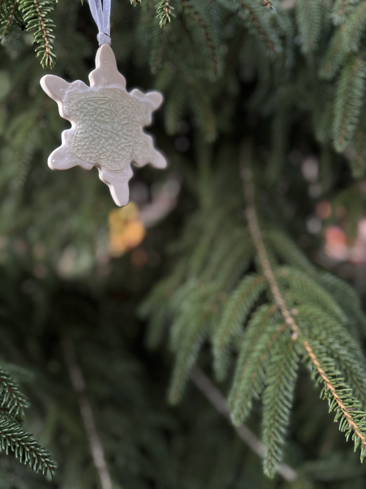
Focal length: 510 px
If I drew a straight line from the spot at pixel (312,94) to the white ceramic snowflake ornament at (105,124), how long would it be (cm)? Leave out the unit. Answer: 17.3
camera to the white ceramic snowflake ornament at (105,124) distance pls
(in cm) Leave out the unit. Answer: 26.4
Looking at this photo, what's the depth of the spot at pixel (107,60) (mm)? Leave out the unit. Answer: 261
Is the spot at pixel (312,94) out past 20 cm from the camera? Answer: Yes
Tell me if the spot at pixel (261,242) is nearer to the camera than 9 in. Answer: No
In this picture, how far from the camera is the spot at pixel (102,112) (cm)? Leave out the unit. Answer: 26.3
